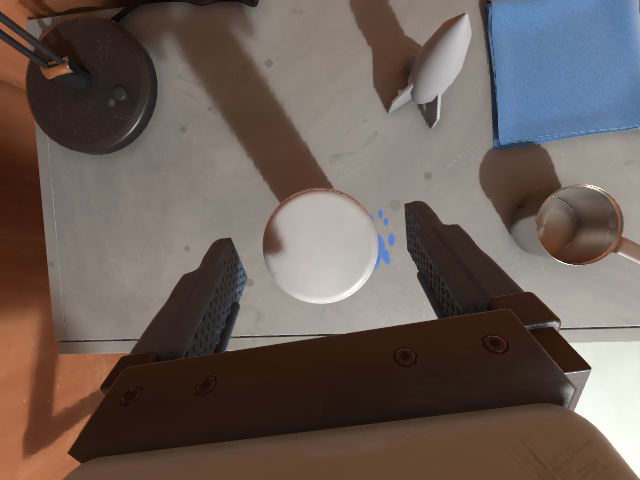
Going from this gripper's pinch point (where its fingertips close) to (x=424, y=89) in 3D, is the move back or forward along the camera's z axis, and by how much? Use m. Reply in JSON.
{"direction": "forward", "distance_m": 0.123}

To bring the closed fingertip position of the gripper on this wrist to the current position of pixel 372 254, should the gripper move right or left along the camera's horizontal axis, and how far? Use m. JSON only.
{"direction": "right", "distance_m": 0.028}

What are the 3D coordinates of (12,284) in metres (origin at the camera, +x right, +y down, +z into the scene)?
(-0.567, 0.082, 0.520)

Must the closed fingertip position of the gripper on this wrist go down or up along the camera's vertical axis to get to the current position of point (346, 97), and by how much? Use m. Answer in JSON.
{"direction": "up", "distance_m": 0.174}

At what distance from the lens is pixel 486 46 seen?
1.068 ft

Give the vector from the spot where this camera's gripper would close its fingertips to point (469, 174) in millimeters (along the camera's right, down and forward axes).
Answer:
(176, -79, 179)

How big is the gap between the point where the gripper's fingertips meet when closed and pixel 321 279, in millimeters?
20

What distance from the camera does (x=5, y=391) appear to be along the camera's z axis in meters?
0.501

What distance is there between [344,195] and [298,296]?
0.060m

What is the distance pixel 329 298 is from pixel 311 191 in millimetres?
58

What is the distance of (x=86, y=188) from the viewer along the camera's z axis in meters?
0.374

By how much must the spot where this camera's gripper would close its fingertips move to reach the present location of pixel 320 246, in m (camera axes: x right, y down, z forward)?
(0.000, 0.002, -0.002)

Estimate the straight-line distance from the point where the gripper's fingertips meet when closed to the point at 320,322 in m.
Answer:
0.225

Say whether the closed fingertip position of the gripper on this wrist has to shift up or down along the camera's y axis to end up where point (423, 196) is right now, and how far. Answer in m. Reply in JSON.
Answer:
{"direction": "up", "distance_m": 0.054}

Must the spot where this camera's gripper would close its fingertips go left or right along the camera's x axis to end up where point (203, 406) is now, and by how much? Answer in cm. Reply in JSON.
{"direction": "left", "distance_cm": 2.4}

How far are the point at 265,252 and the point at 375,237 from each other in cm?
6.0

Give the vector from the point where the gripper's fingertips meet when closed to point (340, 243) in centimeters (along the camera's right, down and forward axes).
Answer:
(1.1, 0.0, -0.3)

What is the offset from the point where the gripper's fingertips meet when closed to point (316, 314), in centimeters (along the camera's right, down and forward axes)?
(-0.5, 9.2, 20.1)

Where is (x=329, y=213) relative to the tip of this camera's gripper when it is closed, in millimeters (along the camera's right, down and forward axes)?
(5, -16, -4)

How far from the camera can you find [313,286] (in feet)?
0.499
